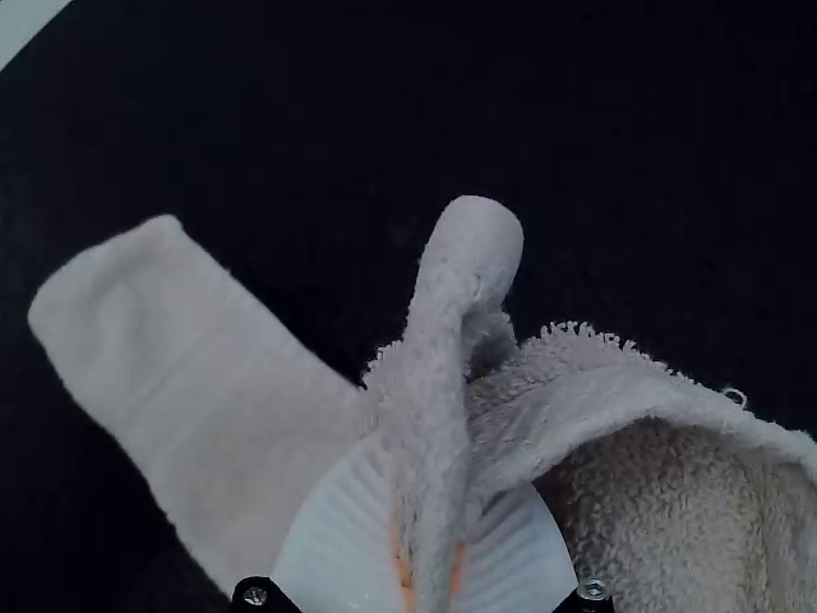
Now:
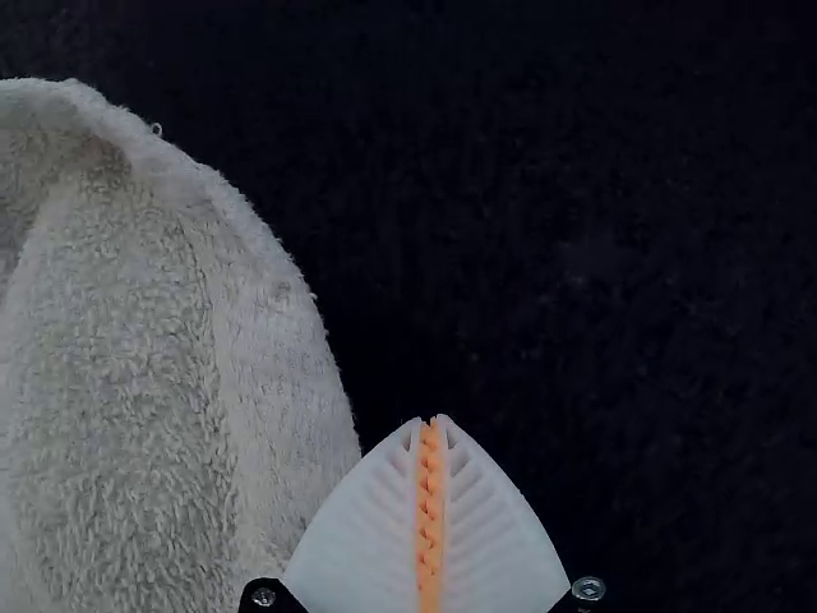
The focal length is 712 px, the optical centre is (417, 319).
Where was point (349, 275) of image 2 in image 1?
[287, 271]
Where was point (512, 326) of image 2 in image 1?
[371, 273]
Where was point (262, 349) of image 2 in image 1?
[249, 303]
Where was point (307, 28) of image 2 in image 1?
[242, 159]
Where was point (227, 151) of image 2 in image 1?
[213, 230]
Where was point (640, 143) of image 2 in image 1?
[424, 171]
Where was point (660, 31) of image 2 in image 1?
[432, 108]
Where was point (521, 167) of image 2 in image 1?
[363, 200]
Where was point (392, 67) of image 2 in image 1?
[291, 168]
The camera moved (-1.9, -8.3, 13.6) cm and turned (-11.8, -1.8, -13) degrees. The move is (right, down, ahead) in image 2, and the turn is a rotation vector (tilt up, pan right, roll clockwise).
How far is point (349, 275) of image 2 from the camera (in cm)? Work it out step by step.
Same point in image 1: (287, 271)
Lens distortion: small
With the camera's turn undone = (287, 271) rotated by (11.8, 1.8, 13) degrees = (337, 94)
Disparity in y = 94 − 275 = -181 px
Pixels from centre = 94 − 319 = -225 px
Depth = (focal length × move down − pixels from centre × move ahead) / disparity = (712 × (-8.3) − (-225) × 13.6) / (-181) = (-5909.6 − (-3060)) / (-181) = -2849.6 / (-181) = 15.7 cm
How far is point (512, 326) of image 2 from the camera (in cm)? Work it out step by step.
Same point in image 1: (371, 273)
Lens distortion: small
With the camera's turn undone = (371, 273) rotated by (11.8, 1.8, 13) degrees = (421, 116)
Disparity in y = 116 − 326 = -210 px
Pixels from centre = 116 − 319 = -203 px
Depth = (focal length × move down − pixels from centre × move ahead) / disparity = (712 × (-8.3) − (-203) × 13.6) / (-210) = (-5909.6 − (-2760.8)) / (-210) = -3148.8 / (-210) = 15.0 cm
